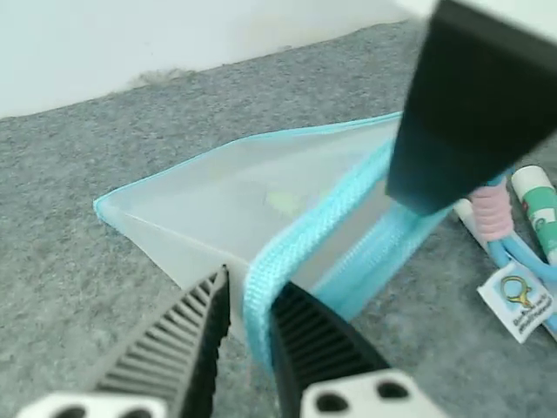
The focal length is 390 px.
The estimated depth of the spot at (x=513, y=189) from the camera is 24.9 cm.
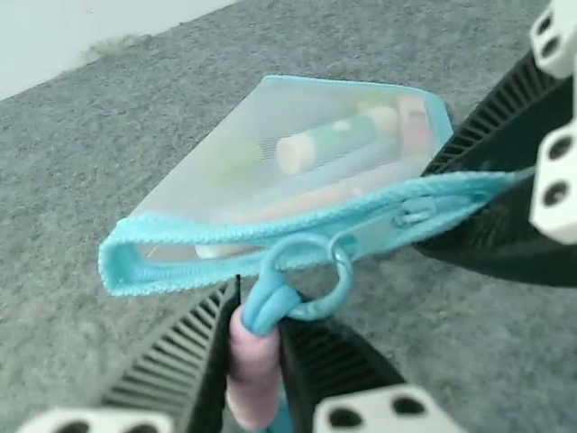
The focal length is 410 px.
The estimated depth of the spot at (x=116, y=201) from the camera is 25.4 cm.
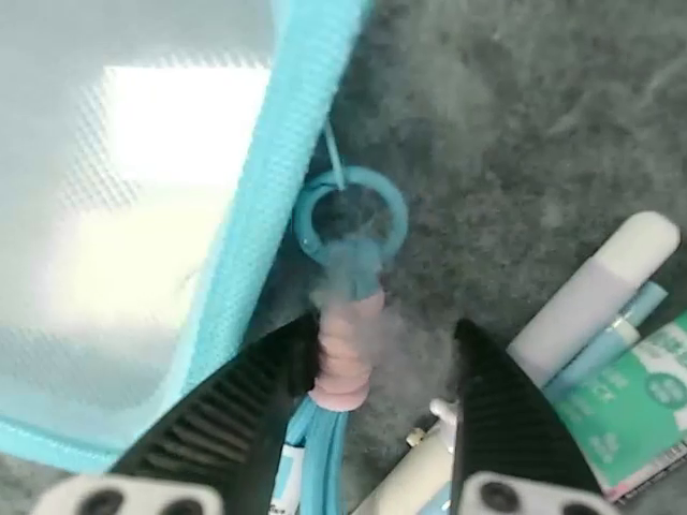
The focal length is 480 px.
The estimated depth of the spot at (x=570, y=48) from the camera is 10.3 cm.
